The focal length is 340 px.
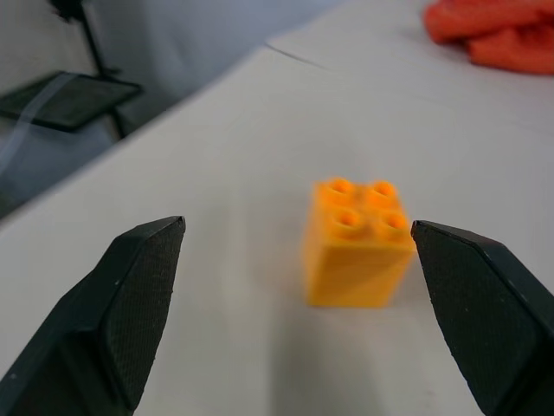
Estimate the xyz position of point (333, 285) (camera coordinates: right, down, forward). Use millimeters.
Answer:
(20, 27, 122)

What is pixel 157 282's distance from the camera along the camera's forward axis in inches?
3.12

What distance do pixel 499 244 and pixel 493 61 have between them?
330mm

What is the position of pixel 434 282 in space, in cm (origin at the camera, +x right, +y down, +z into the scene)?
(4.1, 1.9, 8.8)

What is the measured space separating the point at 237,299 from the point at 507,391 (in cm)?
8.6

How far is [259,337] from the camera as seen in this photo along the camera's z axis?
117 mm

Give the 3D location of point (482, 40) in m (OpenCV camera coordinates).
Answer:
(0.207, -0.171, 0.341)

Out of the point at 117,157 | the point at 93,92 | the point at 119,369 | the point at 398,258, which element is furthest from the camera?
the point at 93,92

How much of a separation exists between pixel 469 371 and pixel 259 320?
0.068m

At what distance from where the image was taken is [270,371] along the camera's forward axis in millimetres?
109

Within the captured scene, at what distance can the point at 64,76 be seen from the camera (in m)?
0.843

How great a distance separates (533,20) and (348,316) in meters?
0.366

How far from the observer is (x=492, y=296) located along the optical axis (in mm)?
68

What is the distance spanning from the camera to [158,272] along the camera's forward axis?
80 mm

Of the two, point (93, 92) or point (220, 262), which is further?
point (93, 92)

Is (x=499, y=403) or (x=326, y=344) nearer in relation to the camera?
(x=499, y=403)

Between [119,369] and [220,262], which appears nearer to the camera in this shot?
[119,369]

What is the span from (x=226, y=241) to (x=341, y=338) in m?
0.060

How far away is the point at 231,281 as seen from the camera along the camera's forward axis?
131 mm

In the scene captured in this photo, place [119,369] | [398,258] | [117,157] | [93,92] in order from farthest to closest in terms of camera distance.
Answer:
[93,92] → [117,157] → [398,258] → [119,369]

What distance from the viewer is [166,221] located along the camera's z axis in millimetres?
97

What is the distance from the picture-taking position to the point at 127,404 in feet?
0.215
